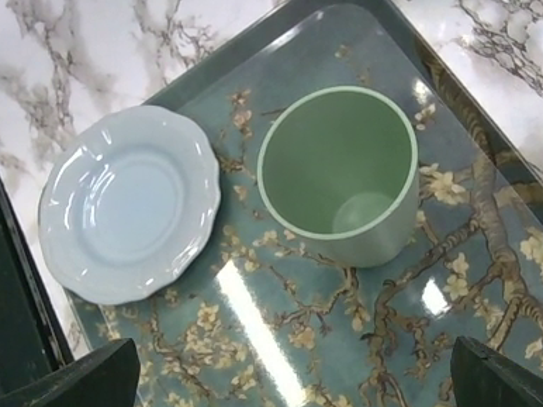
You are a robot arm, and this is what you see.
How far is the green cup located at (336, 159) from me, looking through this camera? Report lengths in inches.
13 in or so.
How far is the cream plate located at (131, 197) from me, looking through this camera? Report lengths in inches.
16 in or so.
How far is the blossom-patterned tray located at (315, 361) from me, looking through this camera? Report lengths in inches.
14 in or so.
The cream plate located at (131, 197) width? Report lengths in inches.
I'd say 6 in.
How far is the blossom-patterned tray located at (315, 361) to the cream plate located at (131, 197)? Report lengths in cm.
~18 cm
